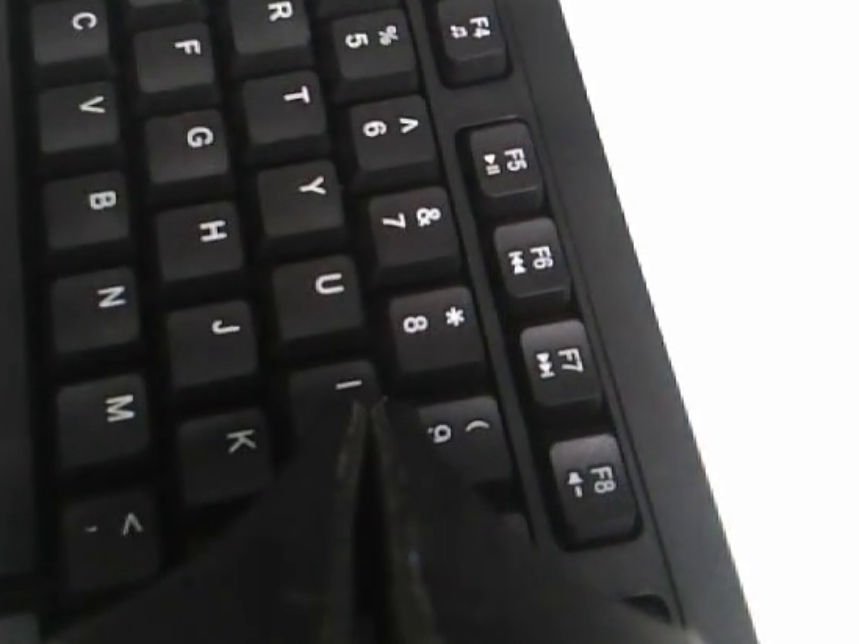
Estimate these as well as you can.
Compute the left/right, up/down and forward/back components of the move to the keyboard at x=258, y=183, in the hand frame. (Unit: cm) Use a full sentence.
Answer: Your fingertips get to the keyboard if you move the hand 1.9 centimeters left, 4.2 centimeters up and 3.6 centimeters forward.
